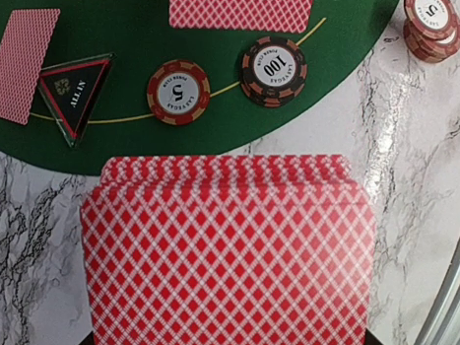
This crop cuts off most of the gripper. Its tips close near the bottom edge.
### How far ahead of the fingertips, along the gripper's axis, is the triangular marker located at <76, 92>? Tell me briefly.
Close to 14.8 cm.

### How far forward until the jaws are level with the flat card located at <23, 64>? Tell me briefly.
15.7 cm more.

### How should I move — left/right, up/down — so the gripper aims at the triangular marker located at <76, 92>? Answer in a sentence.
That's 10.5 cm left and 4.0 cm up.

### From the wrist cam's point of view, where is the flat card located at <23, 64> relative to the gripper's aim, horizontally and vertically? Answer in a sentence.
15.3 cm left and 6.2 cm up should do it.

